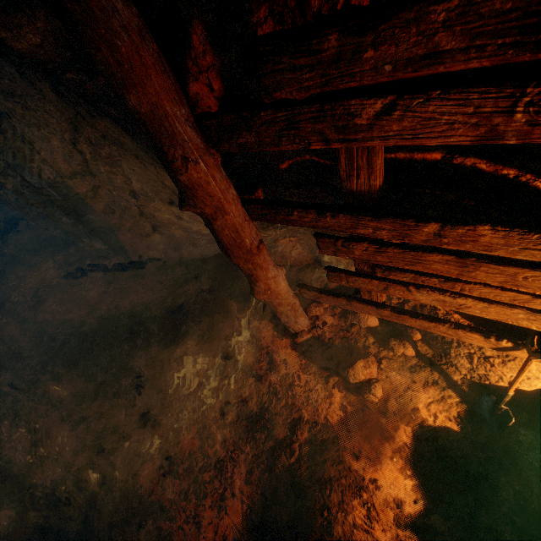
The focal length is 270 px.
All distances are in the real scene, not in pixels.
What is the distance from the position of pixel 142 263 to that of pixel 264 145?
16.2 feet

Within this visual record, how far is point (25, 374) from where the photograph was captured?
17.9ft

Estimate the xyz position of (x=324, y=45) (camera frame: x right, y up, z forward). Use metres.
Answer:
(0.21, 0.87, 1.04)

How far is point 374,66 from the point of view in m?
1.03

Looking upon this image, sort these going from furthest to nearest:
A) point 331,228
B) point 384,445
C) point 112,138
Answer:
point 112,138, point 384,445, point 331,228

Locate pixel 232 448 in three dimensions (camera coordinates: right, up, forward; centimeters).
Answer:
(-50, -230, 349)

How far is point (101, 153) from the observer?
144 inches

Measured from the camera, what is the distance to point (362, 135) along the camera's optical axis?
1280 millimetres

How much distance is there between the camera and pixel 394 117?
115 centimetres

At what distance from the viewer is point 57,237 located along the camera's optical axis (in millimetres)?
7828

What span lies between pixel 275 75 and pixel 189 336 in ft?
13.2

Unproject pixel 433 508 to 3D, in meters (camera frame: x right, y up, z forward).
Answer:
(1.48, -2.16, 2.46)

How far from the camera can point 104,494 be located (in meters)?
3.53

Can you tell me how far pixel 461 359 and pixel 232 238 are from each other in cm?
275

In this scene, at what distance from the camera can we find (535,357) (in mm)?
2066

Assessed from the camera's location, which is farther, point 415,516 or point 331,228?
point 415,516

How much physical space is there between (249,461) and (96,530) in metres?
2.06

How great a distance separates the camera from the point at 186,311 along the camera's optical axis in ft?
16.0

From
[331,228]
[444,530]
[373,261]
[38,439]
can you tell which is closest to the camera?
[331,228]

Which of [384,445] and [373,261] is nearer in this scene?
[373,261]

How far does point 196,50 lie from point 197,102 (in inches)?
11.3

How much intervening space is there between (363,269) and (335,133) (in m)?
1.32
